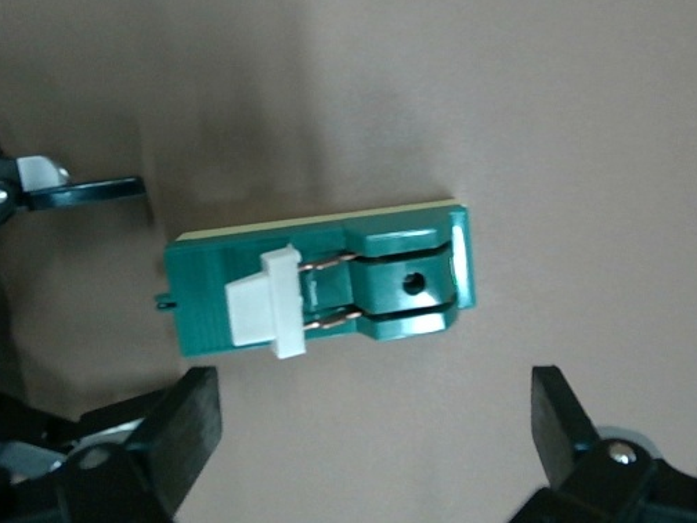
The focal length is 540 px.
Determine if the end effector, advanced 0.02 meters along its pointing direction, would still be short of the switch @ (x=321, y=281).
Yes
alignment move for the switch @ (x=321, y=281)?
Left 0.023 meters and up 0.021 meters
